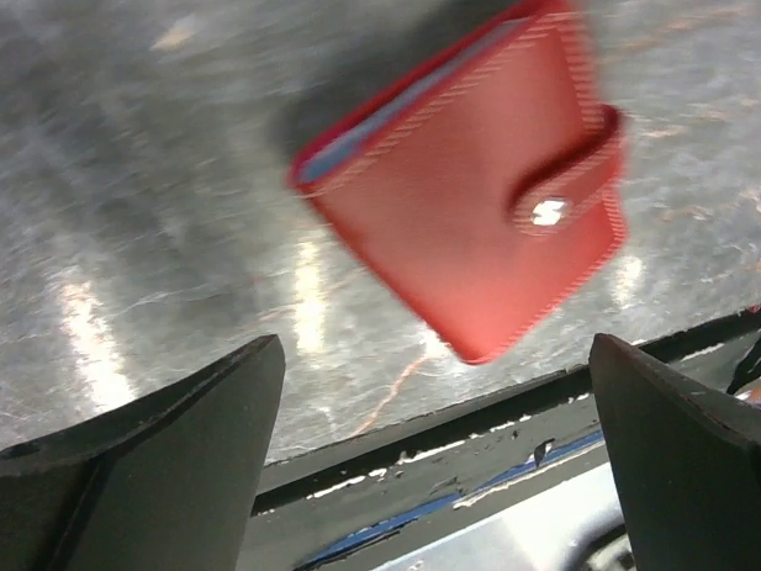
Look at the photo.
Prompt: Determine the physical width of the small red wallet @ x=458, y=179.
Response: 0.074 metres

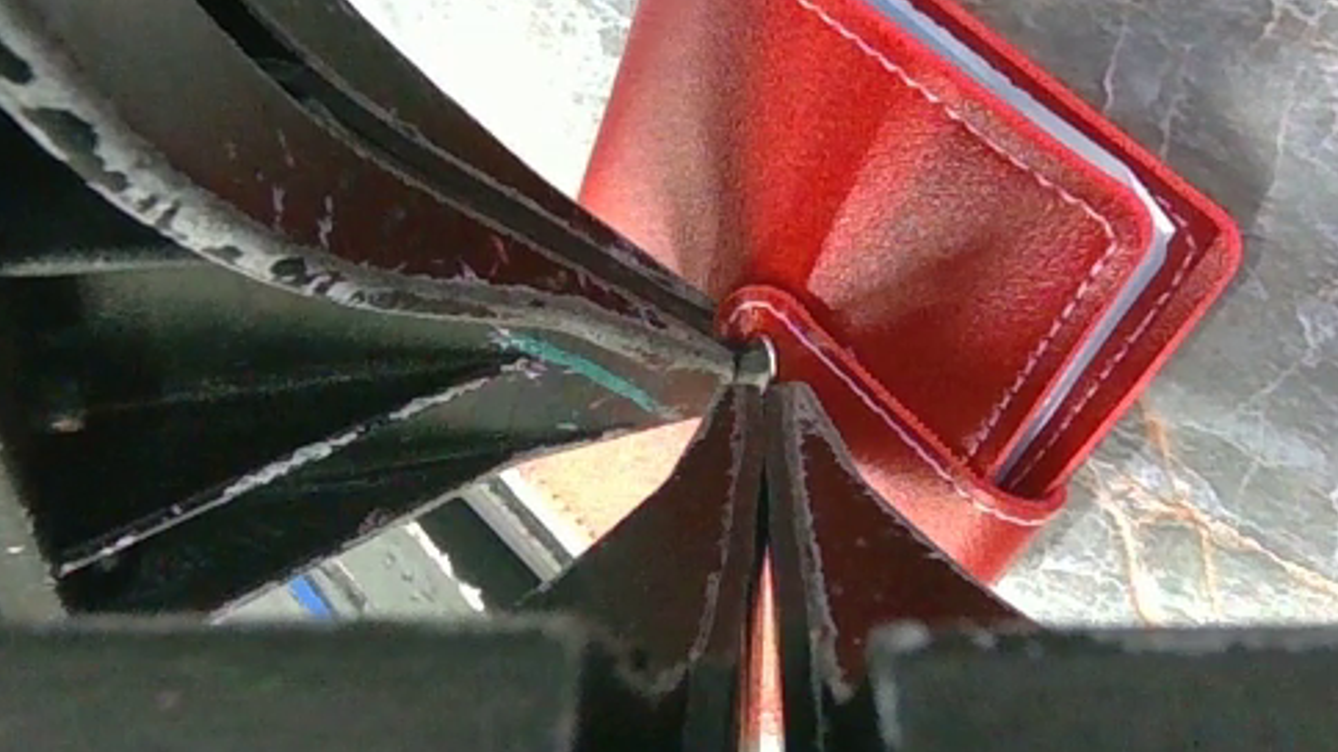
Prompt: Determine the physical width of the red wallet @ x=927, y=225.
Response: 0.046 metres

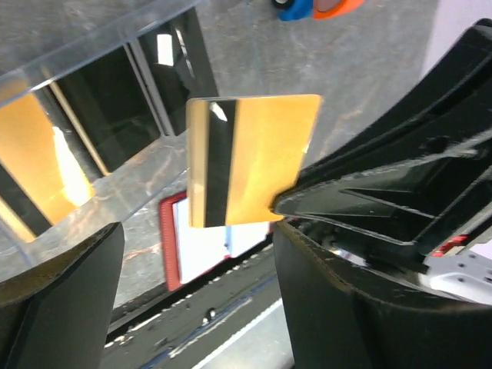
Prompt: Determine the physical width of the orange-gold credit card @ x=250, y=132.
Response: 0.055 metres

